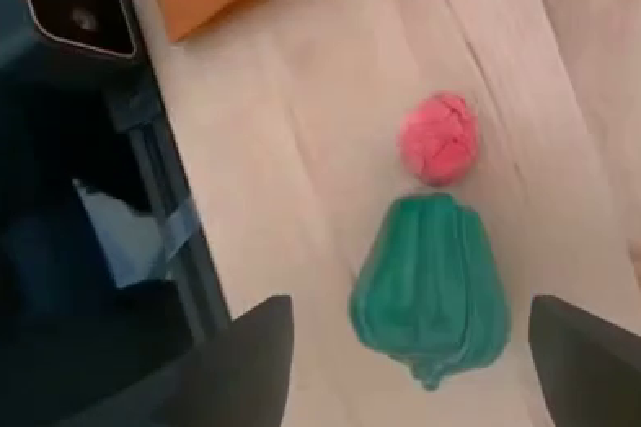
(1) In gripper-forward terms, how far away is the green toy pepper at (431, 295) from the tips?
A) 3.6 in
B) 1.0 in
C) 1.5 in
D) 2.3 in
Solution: C
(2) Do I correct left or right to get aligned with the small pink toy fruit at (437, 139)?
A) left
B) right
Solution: B
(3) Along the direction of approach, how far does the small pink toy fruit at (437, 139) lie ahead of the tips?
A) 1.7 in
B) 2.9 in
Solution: B
